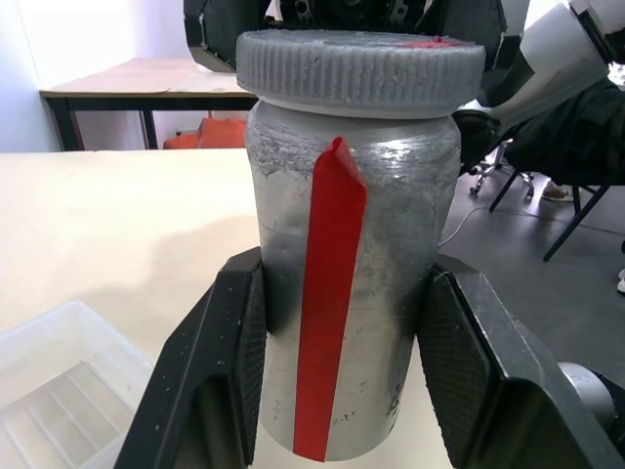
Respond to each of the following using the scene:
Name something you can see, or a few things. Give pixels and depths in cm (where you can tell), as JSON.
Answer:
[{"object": "jar", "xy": [352, 292], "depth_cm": 7.6}, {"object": "clear plastic box", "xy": [55, 381]}]

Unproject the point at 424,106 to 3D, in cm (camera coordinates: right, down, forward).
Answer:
(1.9, -2.1, 6.3)

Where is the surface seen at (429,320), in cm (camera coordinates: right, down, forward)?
(2.6, 1.9, 8.4)

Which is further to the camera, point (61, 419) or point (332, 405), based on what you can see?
point (61, 419)

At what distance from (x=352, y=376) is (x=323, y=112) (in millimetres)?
58

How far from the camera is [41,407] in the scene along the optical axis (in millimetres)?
260

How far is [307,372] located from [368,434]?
28 mm

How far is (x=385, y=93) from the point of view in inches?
2.41

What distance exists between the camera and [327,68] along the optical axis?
0.06m

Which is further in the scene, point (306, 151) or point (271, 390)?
point (271, 390)

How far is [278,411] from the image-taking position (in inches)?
3.87

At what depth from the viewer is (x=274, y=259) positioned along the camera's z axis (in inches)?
3.15

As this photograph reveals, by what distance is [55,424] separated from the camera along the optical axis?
0.25m

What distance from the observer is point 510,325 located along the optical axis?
65 millimetres

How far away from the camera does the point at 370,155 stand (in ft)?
0.21

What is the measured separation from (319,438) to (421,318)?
0.131 feet
